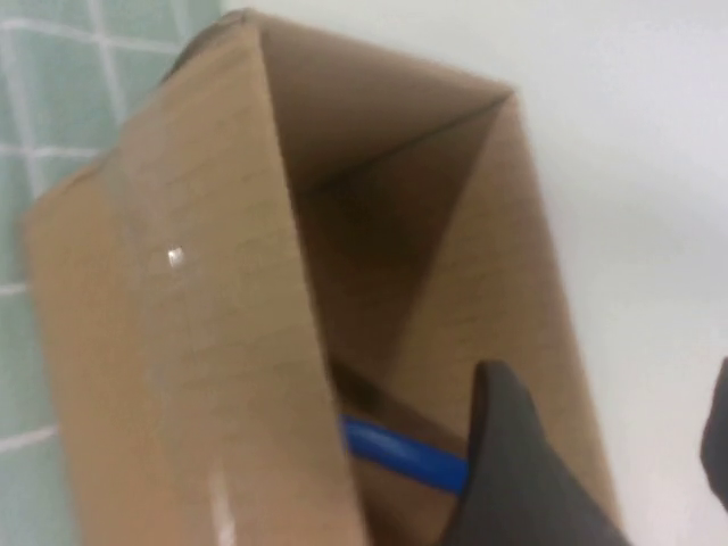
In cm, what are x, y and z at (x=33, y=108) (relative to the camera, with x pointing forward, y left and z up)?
(23.8, 11.0, 5.9)

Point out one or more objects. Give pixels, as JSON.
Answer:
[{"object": "pliers", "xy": [398, 452]}, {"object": "box", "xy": [229, 342]}]

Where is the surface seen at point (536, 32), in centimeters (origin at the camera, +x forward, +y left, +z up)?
(25.4, -6.7, 9.1)

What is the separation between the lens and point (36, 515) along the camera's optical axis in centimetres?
21.9

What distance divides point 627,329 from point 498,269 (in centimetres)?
4.8

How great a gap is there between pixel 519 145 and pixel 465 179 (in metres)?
0.02

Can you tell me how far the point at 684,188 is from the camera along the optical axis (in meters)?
0.22

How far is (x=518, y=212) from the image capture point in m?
0.24

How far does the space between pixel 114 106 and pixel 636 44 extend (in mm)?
189

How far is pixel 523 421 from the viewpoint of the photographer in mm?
93

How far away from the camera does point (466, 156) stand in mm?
249

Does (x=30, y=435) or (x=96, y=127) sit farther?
(x=96, y=127)

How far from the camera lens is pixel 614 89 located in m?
0.23

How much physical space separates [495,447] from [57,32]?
0.769 feet

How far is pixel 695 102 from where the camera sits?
0.22m

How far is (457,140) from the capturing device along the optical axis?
0.822 ft

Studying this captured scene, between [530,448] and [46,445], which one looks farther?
[46,445]

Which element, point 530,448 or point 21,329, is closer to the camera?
point 530,448
